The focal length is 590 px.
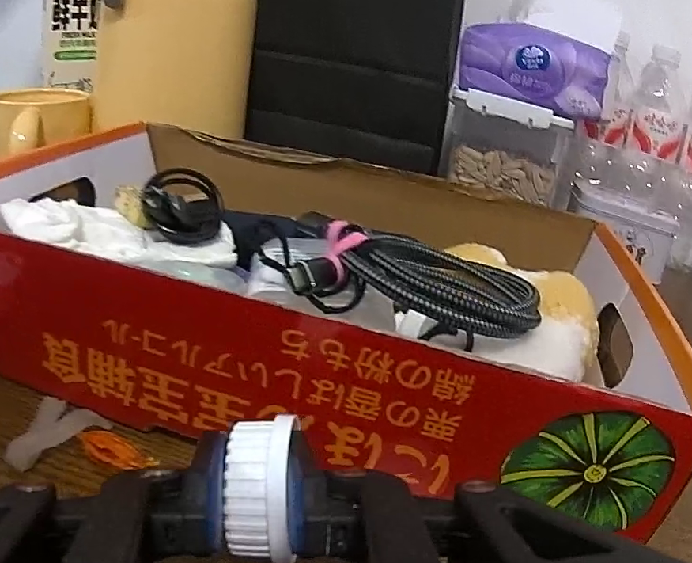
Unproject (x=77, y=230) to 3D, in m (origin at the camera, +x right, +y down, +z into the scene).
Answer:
(-0.110, -0.022, 0.224)

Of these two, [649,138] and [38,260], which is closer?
[38,260]

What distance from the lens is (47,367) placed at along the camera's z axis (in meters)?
0.205

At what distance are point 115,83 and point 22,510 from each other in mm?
447

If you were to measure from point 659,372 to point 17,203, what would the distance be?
0.955 ft

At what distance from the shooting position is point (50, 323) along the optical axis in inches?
7.69

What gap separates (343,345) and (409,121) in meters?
0.408

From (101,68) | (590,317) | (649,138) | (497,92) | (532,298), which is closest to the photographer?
(532,298)

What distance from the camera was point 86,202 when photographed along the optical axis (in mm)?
332

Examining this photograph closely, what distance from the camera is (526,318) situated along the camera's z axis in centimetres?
22.1

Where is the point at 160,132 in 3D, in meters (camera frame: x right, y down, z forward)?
(-0.131, -0.108, 0.399)

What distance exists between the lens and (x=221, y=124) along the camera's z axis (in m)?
0.484

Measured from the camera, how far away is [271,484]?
0.326 ft

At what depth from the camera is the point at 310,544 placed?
0.091 meters

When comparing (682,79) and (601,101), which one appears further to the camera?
(682,79)

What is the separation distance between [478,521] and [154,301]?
0.131m

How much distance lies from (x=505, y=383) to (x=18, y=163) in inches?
10.19

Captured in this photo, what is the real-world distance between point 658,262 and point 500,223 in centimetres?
23.6

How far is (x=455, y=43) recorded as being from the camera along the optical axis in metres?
0.510

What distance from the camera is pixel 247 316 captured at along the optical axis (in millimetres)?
175

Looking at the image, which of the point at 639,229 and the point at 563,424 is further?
the point at 639,229

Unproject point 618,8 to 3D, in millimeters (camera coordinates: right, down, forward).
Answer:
(281, -269, 497)

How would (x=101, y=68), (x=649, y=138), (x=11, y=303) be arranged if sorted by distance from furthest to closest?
(x=649, y=138) → (x=101, y=68) → (x=11, y=303)
